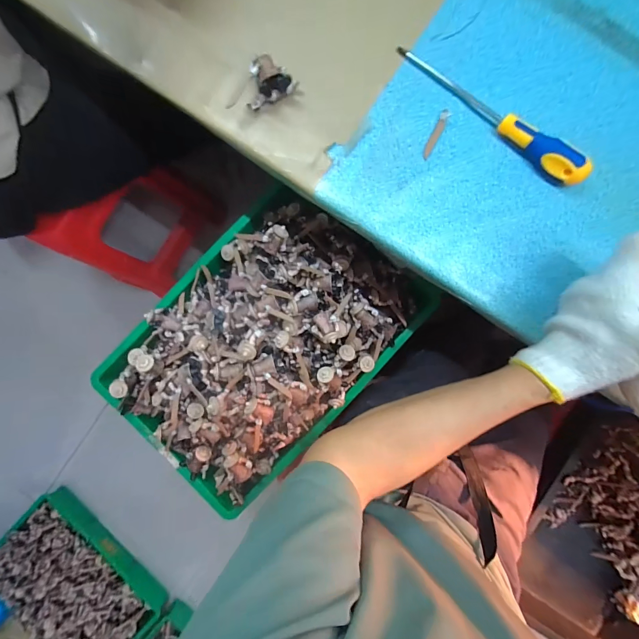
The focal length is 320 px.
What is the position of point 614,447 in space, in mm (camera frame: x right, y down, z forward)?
(520, 226, 565)

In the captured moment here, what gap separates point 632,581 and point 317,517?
0.80 meters

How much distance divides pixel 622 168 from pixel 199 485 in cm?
75.4

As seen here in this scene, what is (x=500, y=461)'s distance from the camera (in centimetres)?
51.1

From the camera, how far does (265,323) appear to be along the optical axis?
48.2 centimetres

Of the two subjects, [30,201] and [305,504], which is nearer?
[305,504]

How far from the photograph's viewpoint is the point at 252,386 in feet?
1.66

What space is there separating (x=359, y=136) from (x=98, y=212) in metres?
0.66

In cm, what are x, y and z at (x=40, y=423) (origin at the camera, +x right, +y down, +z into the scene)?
(-115.2, 42.8, 132.1)

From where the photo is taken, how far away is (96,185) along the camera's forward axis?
692 mm

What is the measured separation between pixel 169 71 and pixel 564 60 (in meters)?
0.46

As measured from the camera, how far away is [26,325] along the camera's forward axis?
125.3 centimetres

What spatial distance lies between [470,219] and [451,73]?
17.0 centimetres

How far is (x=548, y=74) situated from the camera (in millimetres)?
367

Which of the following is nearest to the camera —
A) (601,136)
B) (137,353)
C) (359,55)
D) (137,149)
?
(601,136)

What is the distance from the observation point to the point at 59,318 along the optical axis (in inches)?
52.04

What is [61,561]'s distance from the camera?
99.3 cm

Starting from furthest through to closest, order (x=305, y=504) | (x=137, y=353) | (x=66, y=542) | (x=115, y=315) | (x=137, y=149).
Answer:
1. (x=115, y=315)
2. (x=66, y=542)
3. (x=137, y=149)
4. (x=137, y=353)
5. (x=305, y=504)

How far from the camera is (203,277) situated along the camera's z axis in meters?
0.58

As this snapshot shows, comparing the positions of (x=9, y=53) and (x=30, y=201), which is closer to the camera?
(x=9, y=53)

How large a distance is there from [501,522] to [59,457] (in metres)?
1.60

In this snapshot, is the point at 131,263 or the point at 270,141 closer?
the point at 270,141

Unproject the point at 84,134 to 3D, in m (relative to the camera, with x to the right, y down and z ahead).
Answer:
(-0.450, -0.354, 0.613)
